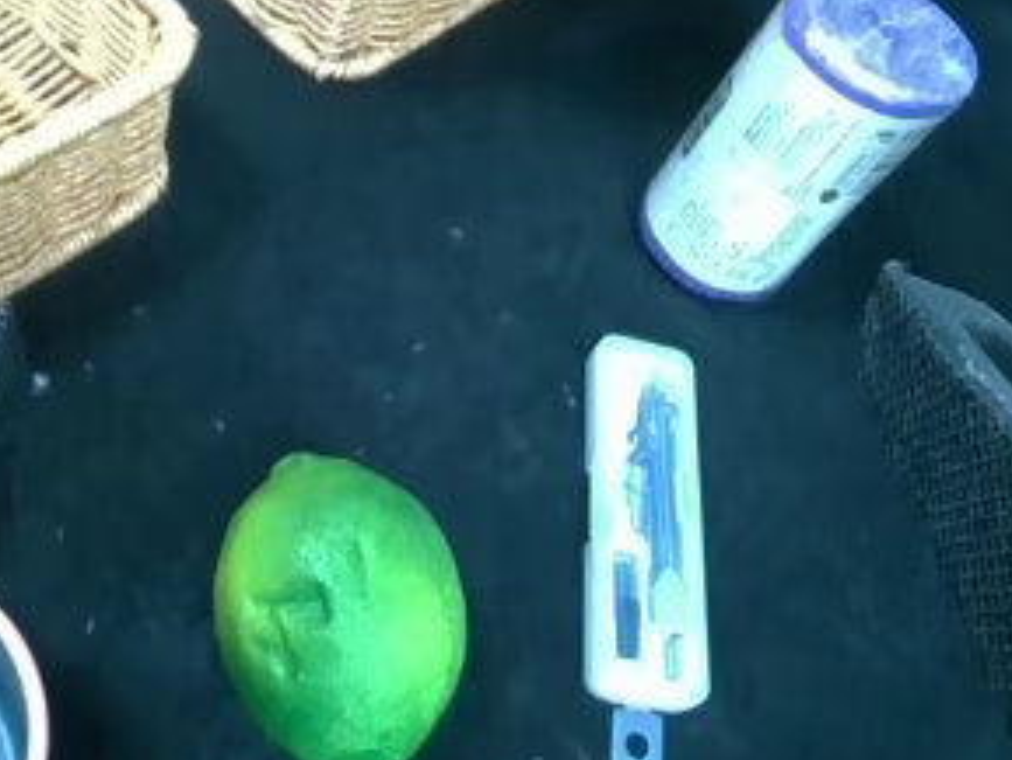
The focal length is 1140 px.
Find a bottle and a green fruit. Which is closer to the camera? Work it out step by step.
Bottle: pixel (852, 75), depth ≈ 34.4 cm
Green fruit: pixel (341, 600), depth ≈ 27.4 cm
Depths: 27.4 < 34.4
Answer: green fruit
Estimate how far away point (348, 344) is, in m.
0.384
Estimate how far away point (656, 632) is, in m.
0.347
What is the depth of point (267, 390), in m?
0.367
